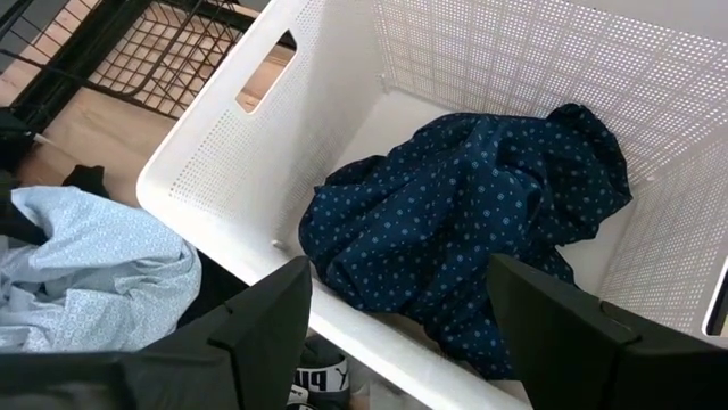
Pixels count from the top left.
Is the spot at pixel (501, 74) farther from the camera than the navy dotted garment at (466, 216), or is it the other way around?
The spot at pixel (501, 74).

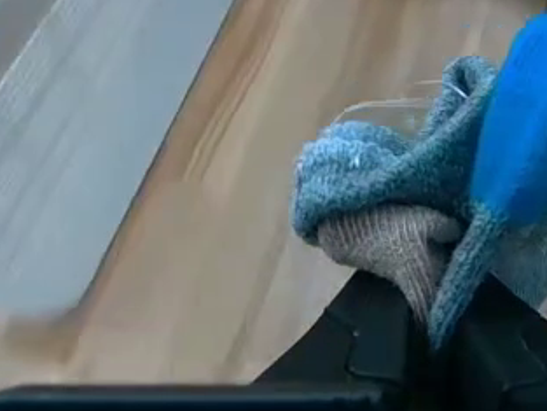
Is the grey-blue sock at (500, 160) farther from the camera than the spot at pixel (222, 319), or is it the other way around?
The spot at pixel (222, 319).

